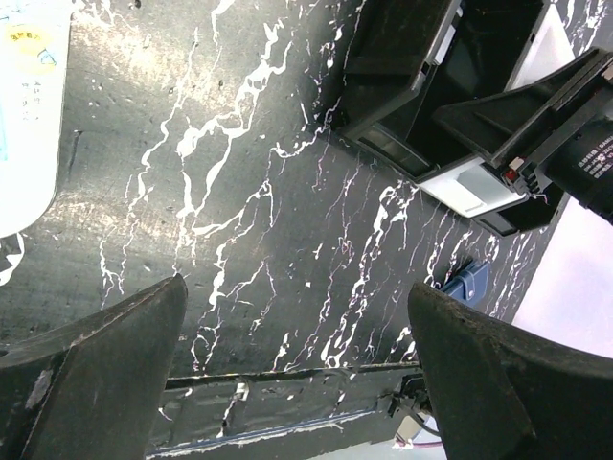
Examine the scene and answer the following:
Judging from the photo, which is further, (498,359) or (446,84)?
(446,84)

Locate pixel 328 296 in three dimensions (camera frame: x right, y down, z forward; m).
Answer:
(0.029, 0.066, 0.388)

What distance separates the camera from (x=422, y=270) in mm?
481

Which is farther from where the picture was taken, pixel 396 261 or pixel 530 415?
pixel 396 261

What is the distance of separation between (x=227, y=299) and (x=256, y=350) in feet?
0.228

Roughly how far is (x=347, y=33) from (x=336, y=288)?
237 millimetres

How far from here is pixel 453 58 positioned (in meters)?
0.357

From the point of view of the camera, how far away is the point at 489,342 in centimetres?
8.3

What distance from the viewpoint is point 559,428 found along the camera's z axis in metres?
0.062

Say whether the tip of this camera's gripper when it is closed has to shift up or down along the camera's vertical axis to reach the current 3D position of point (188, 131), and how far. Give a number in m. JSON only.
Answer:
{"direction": "up", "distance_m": 0.086}

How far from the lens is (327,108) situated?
309 millimetres

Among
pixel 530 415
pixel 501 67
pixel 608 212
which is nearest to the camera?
pixel 530 415

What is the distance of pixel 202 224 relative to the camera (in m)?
0.276

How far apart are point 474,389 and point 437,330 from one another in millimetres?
26

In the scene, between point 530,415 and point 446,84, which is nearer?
point 530,415

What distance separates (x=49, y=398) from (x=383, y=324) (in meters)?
0.435

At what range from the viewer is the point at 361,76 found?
0.959 feet

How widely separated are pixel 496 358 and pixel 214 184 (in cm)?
22.6

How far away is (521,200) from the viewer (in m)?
0.406

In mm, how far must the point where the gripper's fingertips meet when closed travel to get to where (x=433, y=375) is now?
60

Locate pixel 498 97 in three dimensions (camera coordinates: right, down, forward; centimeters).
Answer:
(15.9, -10.8, 29.7)

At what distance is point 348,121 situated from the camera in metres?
0.309

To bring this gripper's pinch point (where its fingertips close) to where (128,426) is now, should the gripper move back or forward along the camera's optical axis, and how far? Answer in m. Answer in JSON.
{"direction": "back", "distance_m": 0.049}

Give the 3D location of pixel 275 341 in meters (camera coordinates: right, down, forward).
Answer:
(-0.023, 0.105, 0.362)

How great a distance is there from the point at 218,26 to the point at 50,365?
0.230 m

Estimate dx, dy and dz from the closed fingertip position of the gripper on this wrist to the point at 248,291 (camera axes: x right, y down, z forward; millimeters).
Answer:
(-42, 32, 174)

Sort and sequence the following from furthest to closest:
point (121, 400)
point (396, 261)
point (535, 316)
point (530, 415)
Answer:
point (535, 316) → point (396, 261) → point (121, 400) → point (530, 415)
